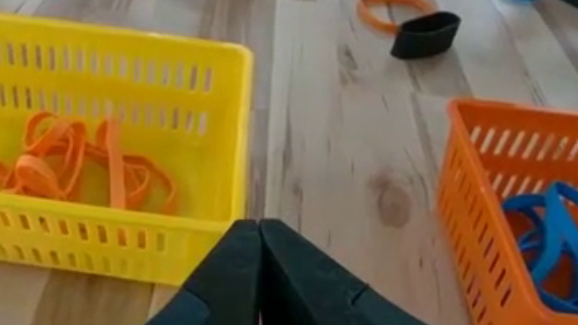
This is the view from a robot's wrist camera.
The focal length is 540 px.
Report the depth value at the yellow basket at <38, 141>. Measure in cm. 22.7 centimetres
Is it the spot at pixel <4, 215> or the spot at pixel <37, 301> that's closer to the camera? the spot at pixel <4, 215>
What's the camera's distance to the spot at pixel <331, 223>, in cm? 26.2 centimetres
the spot at pixel <261, 50> further than 20 centimetres from cam
Write 1 for yes and 0 for no. 1
How much extra distance from the camera does the spot at pixel <182, 101> have compared with the spot at pixel <319, 273>, in cm? 18.3 centimetres
From this vantage point, how far off is the spot at pixel <55, 226>, in cm? 17.9 centimetres
What's the straight distance from the spot at pixel <37, 301> over to the yellow basket at <38, 141>, in cm? 7.1 centimetres
